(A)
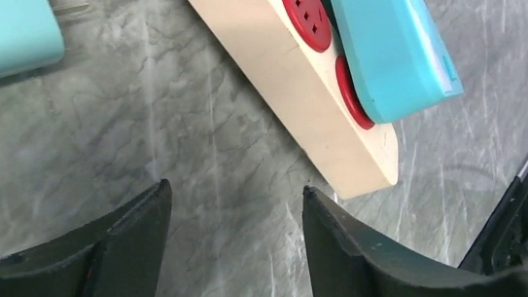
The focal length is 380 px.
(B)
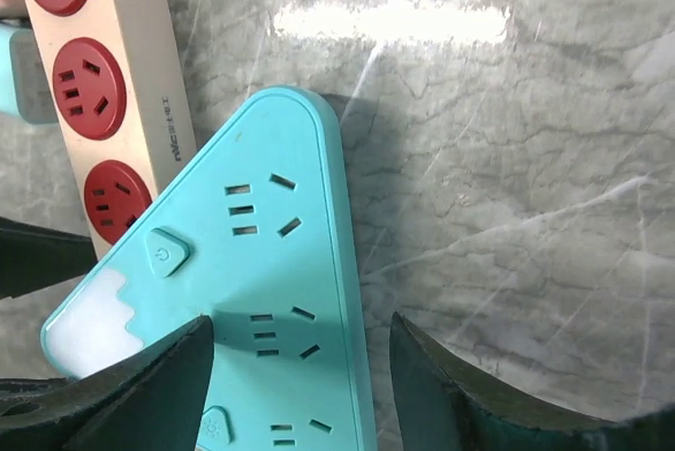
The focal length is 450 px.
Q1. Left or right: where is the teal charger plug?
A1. Left.

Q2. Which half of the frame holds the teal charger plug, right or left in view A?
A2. Left.

